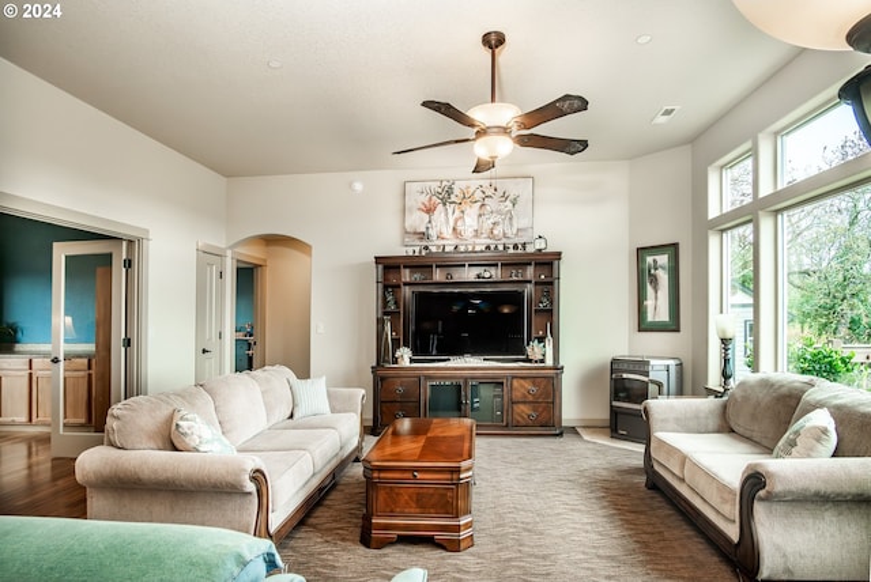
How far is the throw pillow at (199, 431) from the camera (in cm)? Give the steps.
Endpoints: (171, 441), (234, 447)
Real size ≈ 34.3 cm
Size in the image = √((234 − 171)² + (447 − 441)²) = 63 px
Focal length ≈ 460 px
Distance = focal length × real size / size in the image = 460 × 34.3 / 63 = 250.4 cm
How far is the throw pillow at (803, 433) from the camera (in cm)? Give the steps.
Endpoints: (775, 446), (836, 445)
Real size ≈ 31.1 cm
Size in the image = √((836 − 775)² + (446 − 445)²) = 61 px
Distance = focal length × real size / size in the image = 460 × 31.1 / 61 = 234.5 cm
